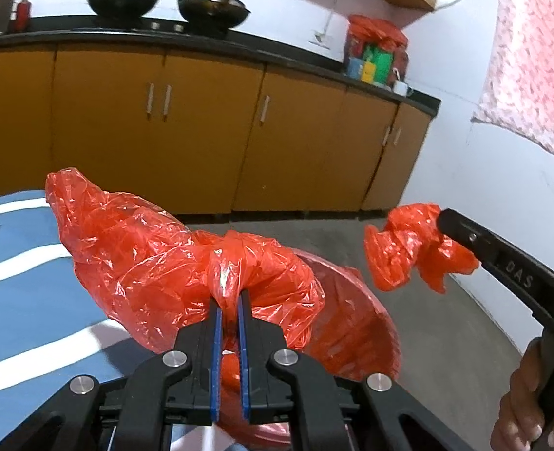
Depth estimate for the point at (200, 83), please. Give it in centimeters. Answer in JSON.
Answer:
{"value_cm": 95.0}
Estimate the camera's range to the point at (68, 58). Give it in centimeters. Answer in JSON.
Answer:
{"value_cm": 67.9}
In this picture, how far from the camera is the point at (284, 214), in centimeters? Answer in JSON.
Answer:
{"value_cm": 159.2}
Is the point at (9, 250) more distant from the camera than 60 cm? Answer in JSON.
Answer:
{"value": false}
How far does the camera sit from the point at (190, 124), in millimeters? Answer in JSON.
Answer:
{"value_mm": 1022}
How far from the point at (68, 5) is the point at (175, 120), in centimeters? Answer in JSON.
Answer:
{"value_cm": 90.8}
